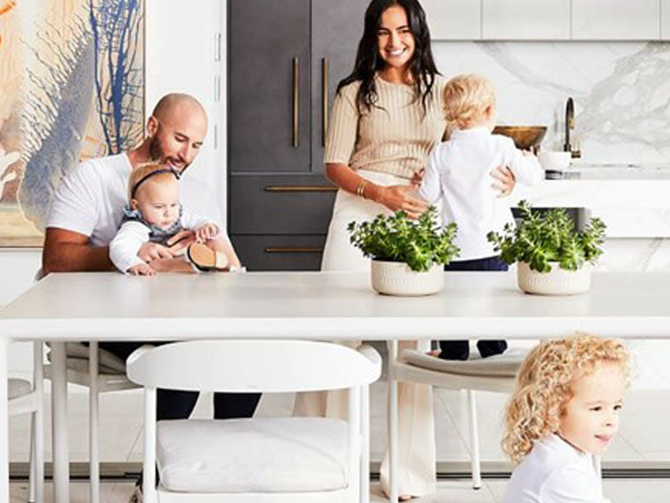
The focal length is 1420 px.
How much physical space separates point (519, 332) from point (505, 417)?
12.1 inches

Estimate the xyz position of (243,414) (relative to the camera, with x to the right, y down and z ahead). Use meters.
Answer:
(-0.23, 0.41, 3.57)

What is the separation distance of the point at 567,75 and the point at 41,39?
8.85 feet

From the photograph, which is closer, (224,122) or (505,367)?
(505,367)

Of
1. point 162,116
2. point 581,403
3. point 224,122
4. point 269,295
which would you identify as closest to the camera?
point 581,403

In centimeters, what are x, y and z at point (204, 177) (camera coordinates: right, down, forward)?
(-51, -29, 555)

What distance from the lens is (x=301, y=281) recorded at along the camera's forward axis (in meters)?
3.31

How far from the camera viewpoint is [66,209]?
3619 millimetres

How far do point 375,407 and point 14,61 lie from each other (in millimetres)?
1894

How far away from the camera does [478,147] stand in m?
3.96

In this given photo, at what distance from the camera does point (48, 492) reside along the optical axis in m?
3.95

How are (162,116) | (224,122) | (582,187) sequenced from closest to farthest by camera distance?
(162,116) < (582,187) < (224,122)

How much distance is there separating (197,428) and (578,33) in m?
4.40

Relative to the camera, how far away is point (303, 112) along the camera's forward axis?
21.9ft

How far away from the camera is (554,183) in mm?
5332

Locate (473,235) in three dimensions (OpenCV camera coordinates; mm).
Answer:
(384, -45, 3947)

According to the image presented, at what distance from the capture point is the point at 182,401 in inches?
141

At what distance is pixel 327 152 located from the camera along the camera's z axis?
4154 mm

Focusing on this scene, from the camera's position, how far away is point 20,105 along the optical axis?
5.38 meters

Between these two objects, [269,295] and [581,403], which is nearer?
[581,403]

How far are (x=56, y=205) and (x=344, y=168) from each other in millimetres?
870

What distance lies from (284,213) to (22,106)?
1.64 metres

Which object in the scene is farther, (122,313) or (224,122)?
(224,122)
